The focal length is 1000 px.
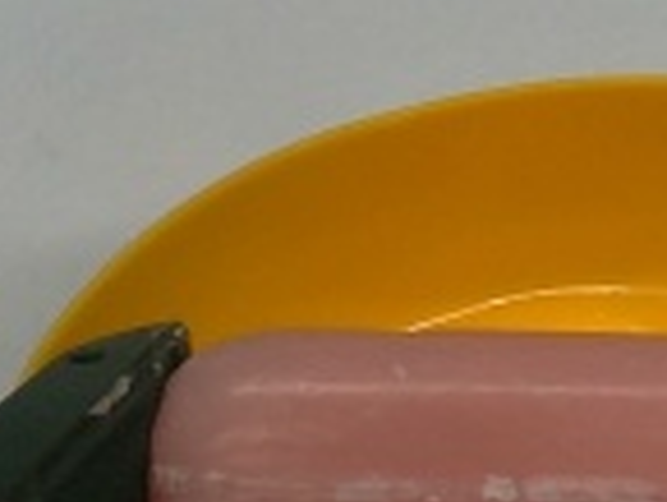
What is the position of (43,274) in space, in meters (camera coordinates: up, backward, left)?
(-0.004, -0.182, 0.049)

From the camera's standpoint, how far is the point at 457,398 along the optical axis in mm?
76

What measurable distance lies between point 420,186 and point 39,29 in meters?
0.111

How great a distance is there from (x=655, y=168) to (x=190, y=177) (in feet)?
0.301

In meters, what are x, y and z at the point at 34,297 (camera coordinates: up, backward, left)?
(-0.008, -0.180, 0.050)

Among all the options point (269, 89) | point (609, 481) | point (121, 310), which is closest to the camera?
point (609, 481)

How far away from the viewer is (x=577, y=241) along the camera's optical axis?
133 millimetres

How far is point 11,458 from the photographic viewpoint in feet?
0.241

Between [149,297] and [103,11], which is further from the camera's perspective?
[103,11]

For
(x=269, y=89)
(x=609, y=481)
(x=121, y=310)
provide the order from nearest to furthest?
(x=609, y=481)
(x=121, y=310)
(x=269, y=89)

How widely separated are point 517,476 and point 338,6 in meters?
0.150

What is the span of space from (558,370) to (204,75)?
0.138 m

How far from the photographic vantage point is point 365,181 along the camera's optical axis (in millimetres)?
126

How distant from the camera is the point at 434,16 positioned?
204 millimetres

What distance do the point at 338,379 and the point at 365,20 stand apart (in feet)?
0.454

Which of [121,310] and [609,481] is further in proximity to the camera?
[121,310]

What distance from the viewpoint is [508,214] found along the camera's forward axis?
0.131m

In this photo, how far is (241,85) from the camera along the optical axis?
0.199 metres

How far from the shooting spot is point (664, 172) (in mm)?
128

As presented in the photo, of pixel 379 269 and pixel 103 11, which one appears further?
pixel 103 11

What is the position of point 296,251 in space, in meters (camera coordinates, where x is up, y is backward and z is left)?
(0.000, -0.128, 0.004)

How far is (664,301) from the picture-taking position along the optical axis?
135 millimetres
